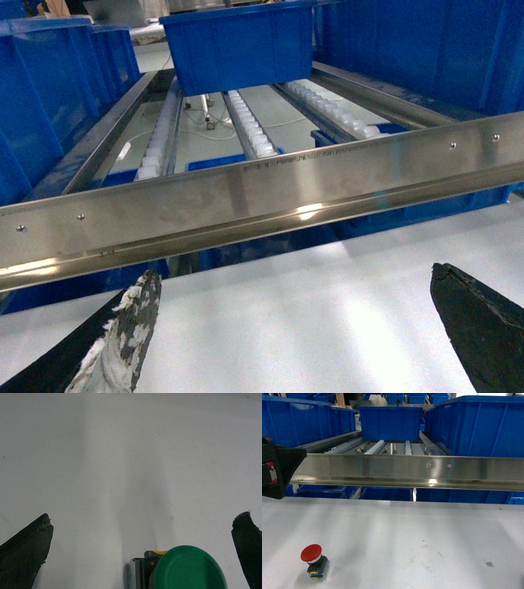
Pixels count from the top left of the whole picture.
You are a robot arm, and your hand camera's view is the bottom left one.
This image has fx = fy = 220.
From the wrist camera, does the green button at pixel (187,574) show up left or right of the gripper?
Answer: Right.
